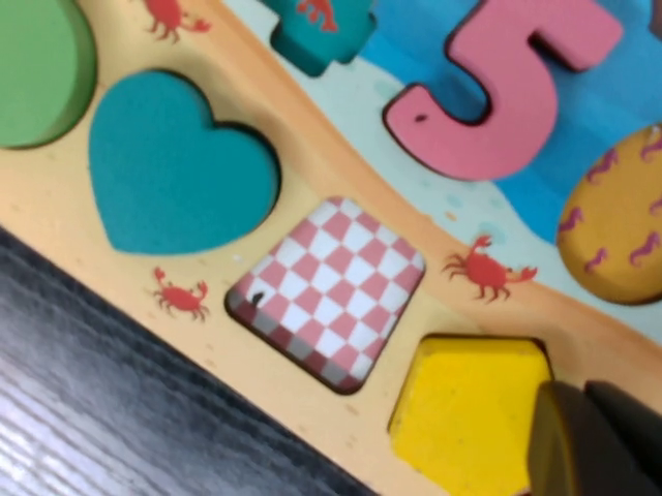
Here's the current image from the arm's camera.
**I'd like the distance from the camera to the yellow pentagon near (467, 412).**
Maybe 122 mm.

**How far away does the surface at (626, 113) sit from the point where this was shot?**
I'd estimate 112 mm.

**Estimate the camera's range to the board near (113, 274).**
126 mm or so.

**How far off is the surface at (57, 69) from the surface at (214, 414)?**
I'd say 76 mm.

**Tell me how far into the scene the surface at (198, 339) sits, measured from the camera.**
I'd say 128 mm.

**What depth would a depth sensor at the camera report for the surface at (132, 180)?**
That's 117 mm.

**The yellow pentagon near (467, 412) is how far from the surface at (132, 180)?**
They're about 78 mm apart.

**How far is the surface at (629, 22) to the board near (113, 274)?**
Just about 106 mm.

